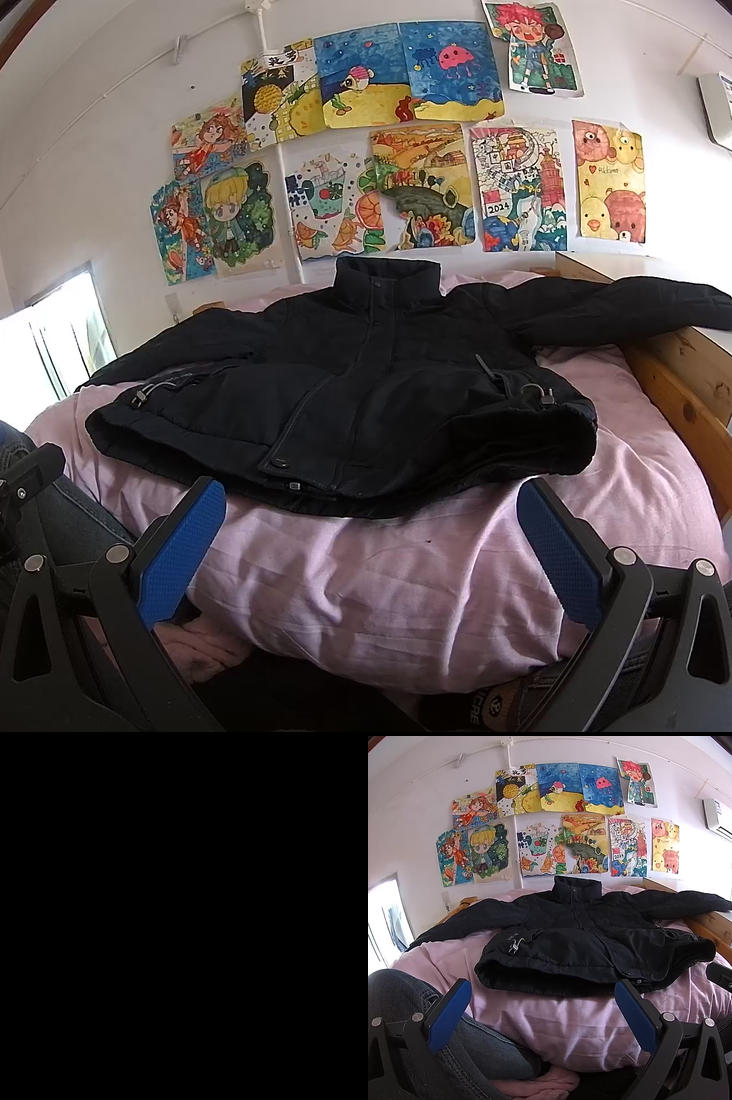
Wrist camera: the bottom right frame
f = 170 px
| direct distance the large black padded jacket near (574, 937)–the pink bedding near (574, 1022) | 15.1 cm. |
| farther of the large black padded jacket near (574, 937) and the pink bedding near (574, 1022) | The large black padded jacket. |
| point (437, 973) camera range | 24.7 cm. |
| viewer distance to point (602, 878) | 99.9 cm. |
